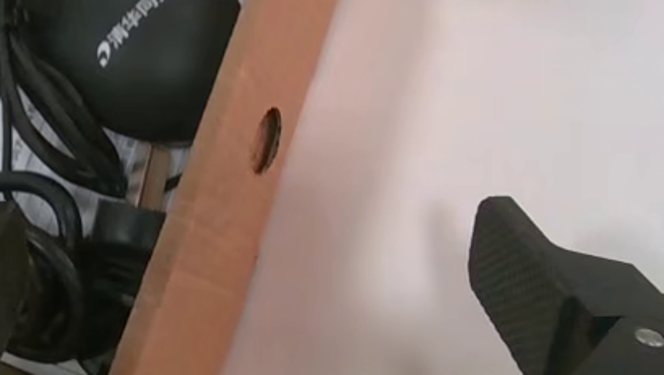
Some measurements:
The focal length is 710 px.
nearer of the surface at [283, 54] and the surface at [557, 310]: The surface at [557, 310]
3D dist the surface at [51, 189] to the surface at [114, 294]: 4 cm
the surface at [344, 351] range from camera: 19 cm
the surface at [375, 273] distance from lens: 19 cm
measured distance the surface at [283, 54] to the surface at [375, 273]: 6 cm
